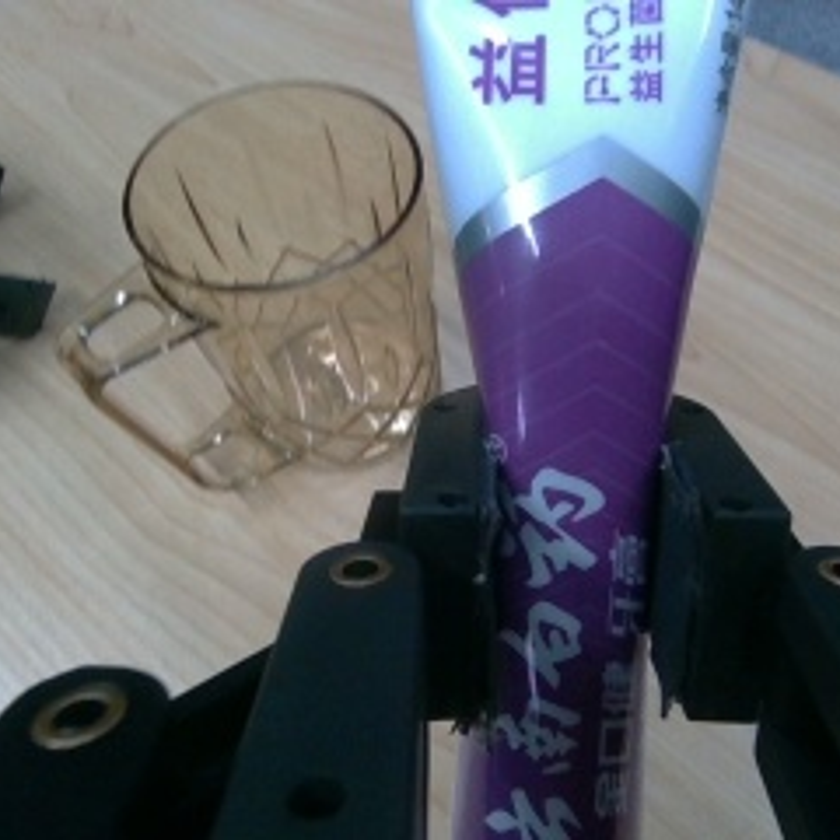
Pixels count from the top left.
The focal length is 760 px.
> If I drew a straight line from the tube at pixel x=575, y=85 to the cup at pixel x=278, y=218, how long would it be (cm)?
20 centimetres
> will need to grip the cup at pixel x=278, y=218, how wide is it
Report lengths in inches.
3 inches
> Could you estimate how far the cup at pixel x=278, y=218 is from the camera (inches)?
10 inches
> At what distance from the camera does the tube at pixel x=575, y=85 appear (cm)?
8 centimetres
